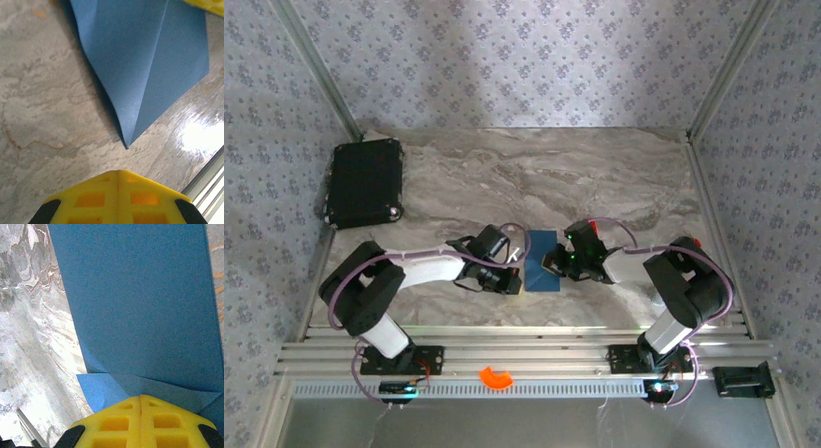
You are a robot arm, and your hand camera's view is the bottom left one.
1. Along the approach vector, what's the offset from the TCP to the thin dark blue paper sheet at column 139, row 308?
0.3 inches.
